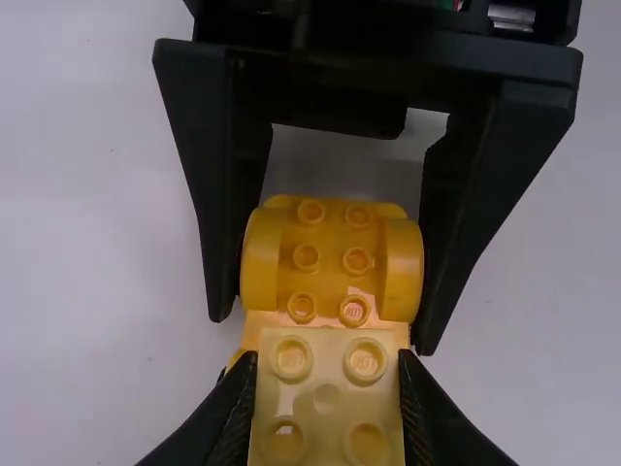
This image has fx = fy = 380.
Are my fingertips within 0.02m of the pale yellow block seen at (326, 413)?
Yes
